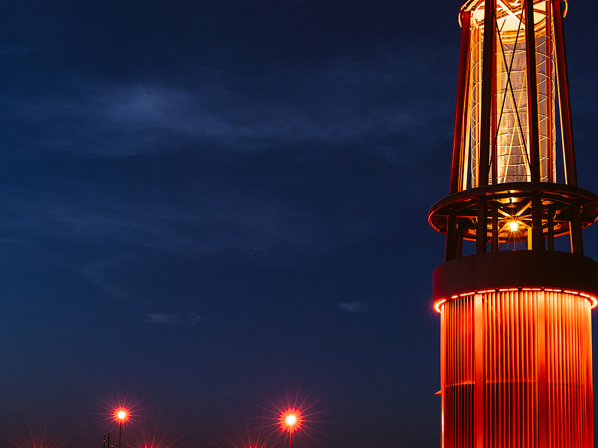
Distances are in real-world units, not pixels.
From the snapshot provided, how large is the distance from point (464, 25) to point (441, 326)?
1455 centimetres

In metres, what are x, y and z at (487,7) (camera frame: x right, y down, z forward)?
(8.45, -9.69, 37.27)

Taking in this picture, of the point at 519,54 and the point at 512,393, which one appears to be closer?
the point at 512,393

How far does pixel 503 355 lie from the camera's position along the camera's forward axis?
31787 millimetres

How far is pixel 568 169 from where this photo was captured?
3666 cm

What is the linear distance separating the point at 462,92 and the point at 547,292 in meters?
11.4

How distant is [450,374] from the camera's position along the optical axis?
33.3 m

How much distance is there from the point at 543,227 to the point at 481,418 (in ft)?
34.2

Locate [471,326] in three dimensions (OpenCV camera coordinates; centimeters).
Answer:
(677, 402, 3288)

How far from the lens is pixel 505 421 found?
31.3 meters

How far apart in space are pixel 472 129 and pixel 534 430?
14230 millimetres

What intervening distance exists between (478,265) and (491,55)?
33.0 feet

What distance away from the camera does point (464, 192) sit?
34.7m

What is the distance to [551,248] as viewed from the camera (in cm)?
3564

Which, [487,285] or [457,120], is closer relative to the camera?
[487,285]

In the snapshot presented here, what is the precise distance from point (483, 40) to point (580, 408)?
16226mm

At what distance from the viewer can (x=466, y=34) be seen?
39.5 meters

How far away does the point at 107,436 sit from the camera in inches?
2527

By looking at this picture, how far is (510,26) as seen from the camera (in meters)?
39.0

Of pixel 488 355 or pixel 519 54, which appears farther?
pixel 519 54

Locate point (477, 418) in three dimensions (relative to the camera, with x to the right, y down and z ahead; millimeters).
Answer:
(6740, 7328, 31743)
